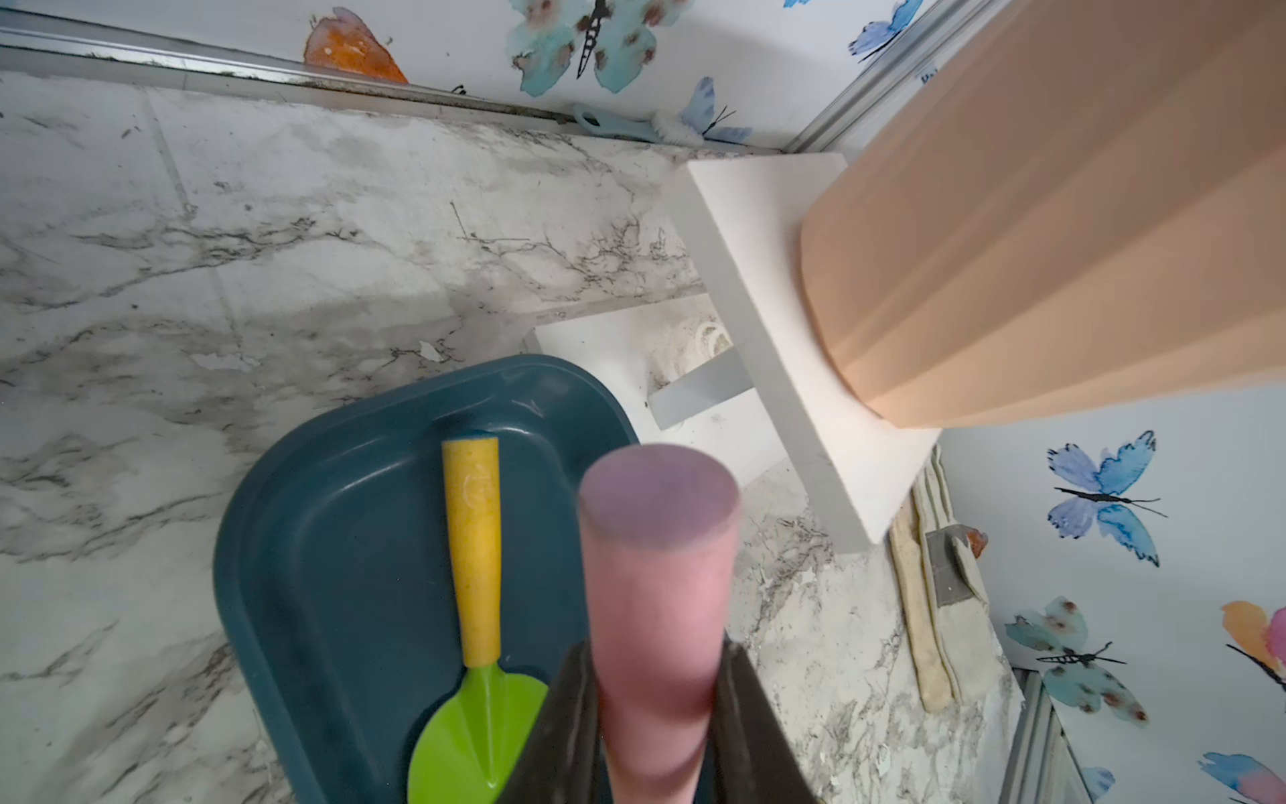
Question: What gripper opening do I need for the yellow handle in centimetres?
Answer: 2.3 centimeters

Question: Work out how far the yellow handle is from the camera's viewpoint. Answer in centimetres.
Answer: 21.0 centimeters

